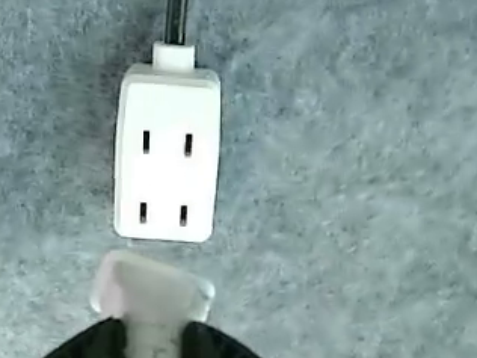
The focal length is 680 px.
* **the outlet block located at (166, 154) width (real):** 1.2 inches
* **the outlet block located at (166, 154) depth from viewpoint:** 7.8 inches
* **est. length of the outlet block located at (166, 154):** 2.2 inches
